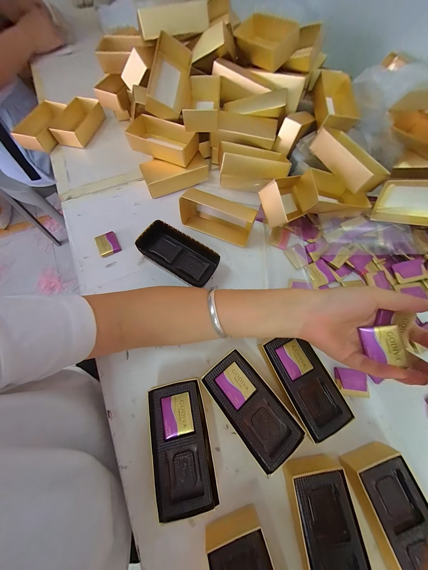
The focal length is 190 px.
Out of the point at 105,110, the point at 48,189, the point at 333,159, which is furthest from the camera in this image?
the point at 48,189

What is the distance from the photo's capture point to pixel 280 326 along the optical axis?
19.2cm

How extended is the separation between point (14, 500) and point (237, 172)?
0.44 metres

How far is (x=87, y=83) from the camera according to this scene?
0.60 metres

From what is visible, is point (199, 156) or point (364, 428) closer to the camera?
point (364, 428)

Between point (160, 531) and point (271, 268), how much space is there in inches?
13.46

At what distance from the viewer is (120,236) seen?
329 mm

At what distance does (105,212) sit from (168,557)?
1.513 feet

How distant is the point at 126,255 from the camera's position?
0.31 meters

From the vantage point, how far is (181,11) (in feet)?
0.98

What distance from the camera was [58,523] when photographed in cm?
15.7

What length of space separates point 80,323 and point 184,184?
0.974 ft

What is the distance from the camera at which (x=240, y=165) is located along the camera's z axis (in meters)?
0.31

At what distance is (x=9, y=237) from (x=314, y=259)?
1.65 meters

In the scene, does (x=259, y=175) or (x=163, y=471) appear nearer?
(x=163, y=471)

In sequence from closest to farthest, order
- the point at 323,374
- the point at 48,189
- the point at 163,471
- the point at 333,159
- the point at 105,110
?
the point at 163,471, the point at 323,374, the point at 333,159, the point at 105,110, the point at 48,189

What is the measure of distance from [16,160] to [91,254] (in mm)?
672

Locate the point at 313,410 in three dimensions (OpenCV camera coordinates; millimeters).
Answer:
(115, 144, 218)

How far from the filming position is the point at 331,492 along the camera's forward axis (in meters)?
0.19

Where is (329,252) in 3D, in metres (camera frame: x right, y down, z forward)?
(0.186, -0.053, 0.307)

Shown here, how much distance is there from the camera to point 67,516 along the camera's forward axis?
163 mm

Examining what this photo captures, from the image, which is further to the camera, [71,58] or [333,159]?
[71,58]

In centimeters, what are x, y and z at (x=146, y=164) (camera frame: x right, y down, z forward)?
(-12.5, -22.2, 34.9)
